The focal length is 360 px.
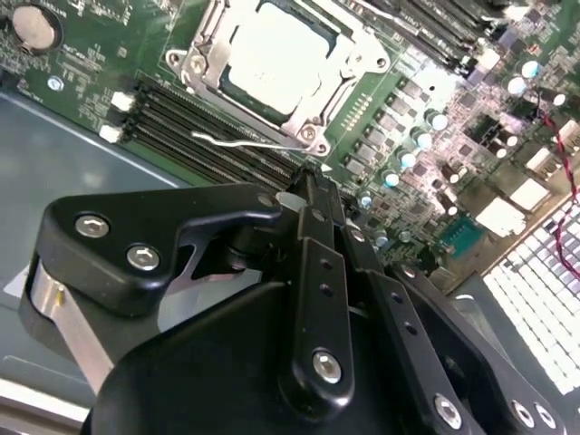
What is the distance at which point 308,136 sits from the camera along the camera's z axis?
206mm

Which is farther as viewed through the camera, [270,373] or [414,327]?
[414,327]

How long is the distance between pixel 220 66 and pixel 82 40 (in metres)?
0.08

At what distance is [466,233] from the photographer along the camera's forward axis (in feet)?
0.76

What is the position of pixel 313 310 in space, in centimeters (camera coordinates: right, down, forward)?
(0.5, 2.0, 7.7)

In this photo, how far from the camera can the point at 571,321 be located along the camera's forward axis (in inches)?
6.22

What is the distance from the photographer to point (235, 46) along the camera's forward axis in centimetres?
18.2

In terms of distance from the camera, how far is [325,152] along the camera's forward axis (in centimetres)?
21.5

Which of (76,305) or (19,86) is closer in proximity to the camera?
(76,305)

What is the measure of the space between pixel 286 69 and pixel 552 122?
0.14 metres

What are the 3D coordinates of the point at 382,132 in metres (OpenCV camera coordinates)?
(0.054, -0.047, 0.204)

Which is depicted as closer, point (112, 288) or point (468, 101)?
point (112, 288)

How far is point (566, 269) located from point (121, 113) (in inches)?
9.41

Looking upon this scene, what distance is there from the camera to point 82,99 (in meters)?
0.20

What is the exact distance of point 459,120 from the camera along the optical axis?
20.5cm

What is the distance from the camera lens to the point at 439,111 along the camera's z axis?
20.2 cm

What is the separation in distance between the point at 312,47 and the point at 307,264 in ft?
0.43
